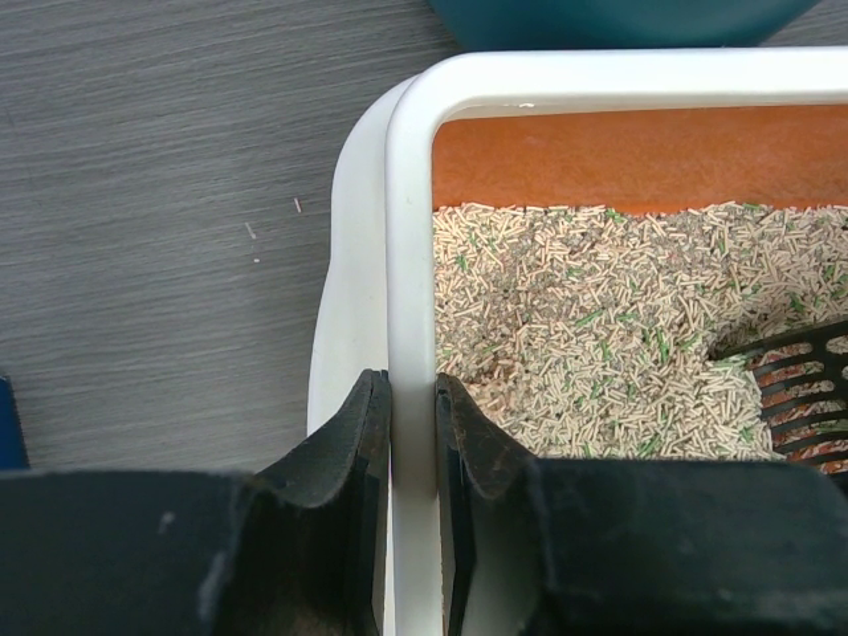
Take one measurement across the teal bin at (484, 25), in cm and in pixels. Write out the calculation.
True span ≈ 14.7 cm
Edge pixels: (445, 25), (786, 25)
Span in the image = 786 − 445 = 341 px
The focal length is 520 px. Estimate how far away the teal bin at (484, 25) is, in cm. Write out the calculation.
Distance from the camera = focal length × true span ÷ span in the image = 520 × 14.7 ÷ 341 = 22.4 cm
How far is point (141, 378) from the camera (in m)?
0.297
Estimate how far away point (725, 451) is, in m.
0.288
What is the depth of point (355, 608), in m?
0.072
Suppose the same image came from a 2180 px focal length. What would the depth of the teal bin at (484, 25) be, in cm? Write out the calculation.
Distance from the camera = focal length × true span ÷ span in the image = 2180 × 14.7 ÷ 341 = 94.0 cm
